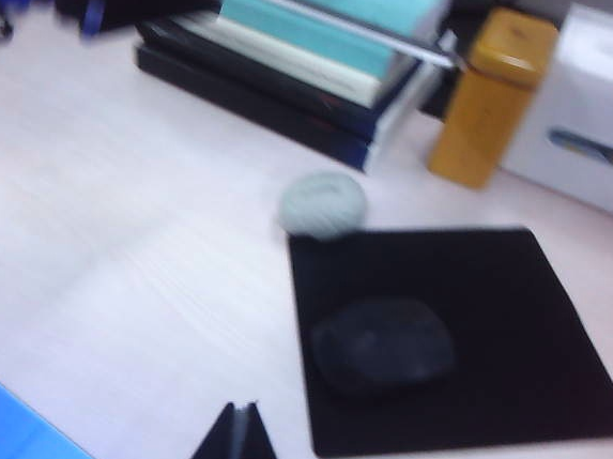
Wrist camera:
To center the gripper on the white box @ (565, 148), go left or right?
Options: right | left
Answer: right
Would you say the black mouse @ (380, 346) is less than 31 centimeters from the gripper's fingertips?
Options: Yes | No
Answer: Yes
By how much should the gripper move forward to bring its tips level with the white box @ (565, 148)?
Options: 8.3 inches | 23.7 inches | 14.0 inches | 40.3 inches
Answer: 14.0 inches
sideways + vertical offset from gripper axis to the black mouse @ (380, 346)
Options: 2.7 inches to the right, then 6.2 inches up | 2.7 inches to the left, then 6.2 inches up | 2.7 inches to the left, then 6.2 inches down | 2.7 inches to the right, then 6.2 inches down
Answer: 2.7 inches to the right, then 6.2 inches down
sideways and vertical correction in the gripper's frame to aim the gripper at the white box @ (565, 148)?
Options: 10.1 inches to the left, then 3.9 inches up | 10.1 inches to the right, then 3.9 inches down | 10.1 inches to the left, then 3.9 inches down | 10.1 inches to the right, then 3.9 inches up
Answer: 10.1 inches to the right, then 3.9 inches down
